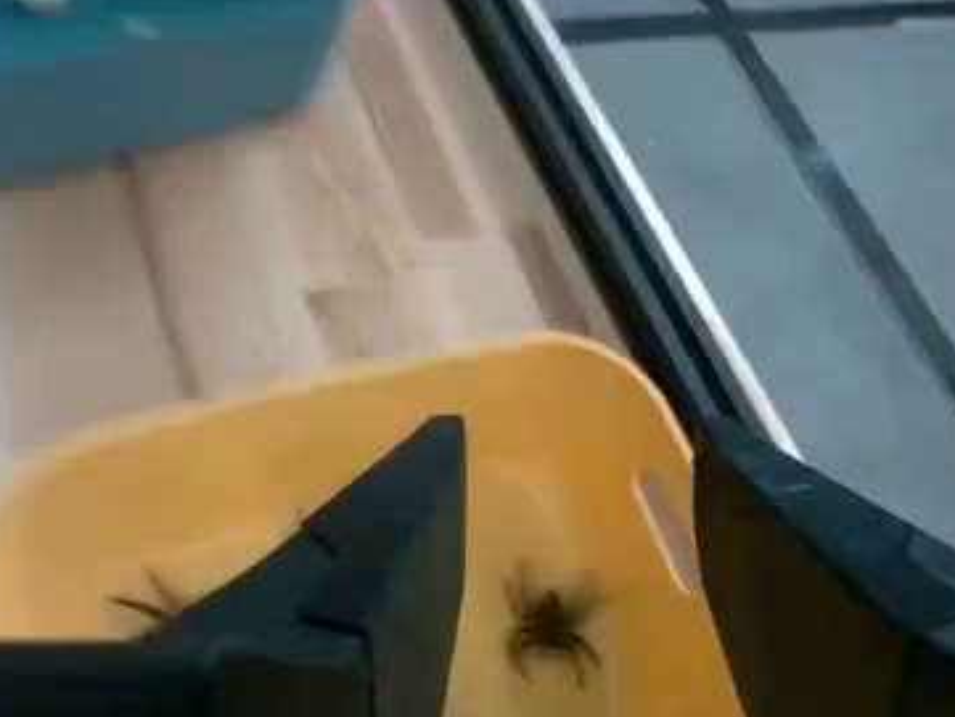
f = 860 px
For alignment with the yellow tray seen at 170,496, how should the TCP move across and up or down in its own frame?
Left 9.1 centimeters, then down 5.3 centimeters.
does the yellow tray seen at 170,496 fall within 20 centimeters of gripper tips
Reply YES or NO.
YES.
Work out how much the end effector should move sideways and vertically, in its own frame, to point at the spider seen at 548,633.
Left 0.2 centimeters, then down 10.5 centimeters.
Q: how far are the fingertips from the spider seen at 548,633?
13.8 centimeters.
